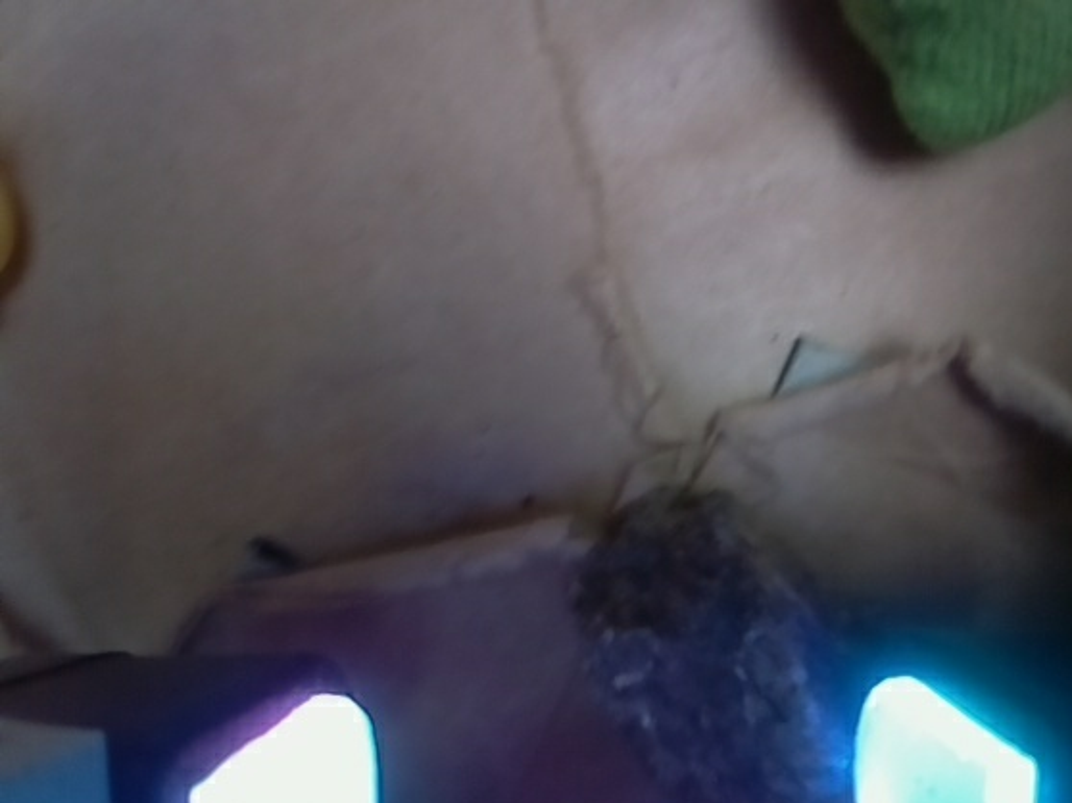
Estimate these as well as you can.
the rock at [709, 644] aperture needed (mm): 26
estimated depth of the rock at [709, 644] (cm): 7.0
